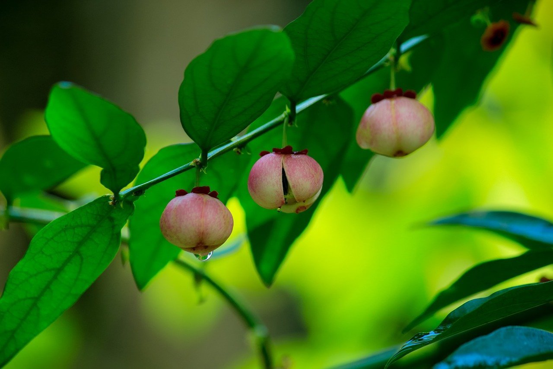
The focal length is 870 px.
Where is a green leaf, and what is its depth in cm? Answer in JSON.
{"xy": [323, 151], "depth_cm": 15.5}
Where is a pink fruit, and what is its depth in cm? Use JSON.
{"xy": [395, 124], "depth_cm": 13.3}
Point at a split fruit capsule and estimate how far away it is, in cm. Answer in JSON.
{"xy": [285, 180], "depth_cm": 13.0}
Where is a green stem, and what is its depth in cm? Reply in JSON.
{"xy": [247, 136], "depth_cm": 14.0}
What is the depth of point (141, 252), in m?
0.15
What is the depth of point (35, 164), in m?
0.18
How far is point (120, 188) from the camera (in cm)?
13.2
